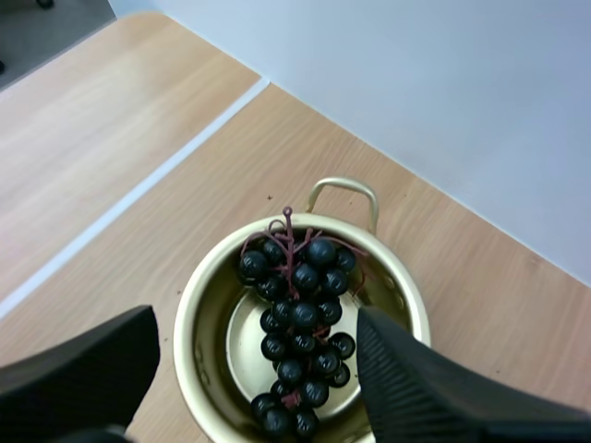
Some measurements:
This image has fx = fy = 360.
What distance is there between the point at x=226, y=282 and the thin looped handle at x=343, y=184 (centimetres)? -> 11.4
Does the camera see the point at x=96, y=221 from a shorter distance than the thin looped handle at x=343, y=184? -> no
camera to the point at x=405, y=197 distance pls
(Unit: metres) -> 0.355
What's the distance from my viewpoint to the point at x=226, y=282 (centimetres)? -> 27.0
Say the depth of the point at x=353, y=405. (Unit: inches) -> 10.4
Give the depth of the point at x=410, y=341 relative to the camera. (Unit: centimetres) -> 8.9
